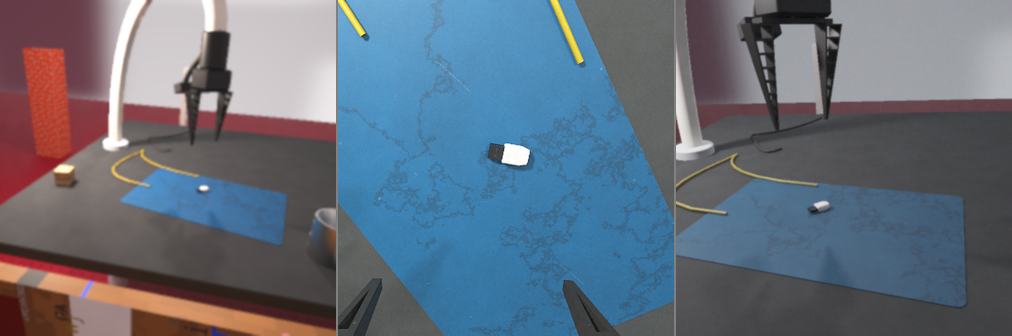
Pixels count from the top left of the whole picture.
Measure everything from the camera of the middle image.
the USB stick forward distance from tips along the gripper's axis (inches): 5.3
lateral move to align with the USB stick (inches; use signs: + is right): +1.1
